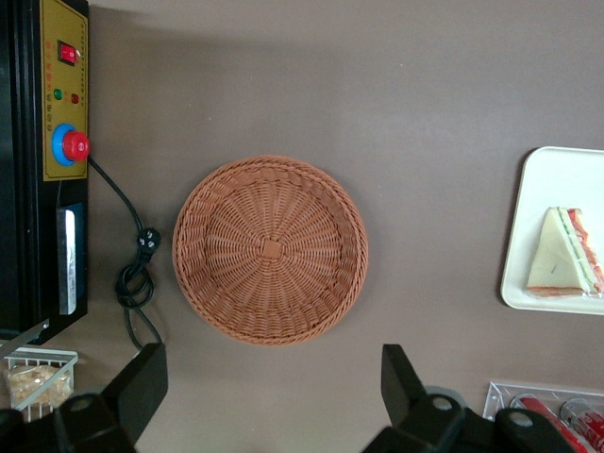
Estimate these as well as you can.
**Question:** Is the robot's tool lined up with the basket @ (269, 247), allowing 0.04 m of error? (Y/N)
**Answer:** N.

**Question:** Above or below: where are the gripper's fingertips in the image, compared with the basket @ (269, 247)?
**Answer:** In the image, the gripper's fingertips are below the basket @ (269, 247).

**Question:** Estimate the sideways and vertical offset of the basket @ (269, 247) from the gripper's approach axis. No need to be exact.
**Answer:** Go 0.04 m left and 0.04 m down.

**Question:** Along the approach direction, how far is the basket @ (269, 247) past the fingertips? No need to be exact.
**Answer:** About 0.42 m along the axis.

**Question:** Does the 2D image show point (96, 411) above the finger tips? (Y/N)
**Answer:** N.

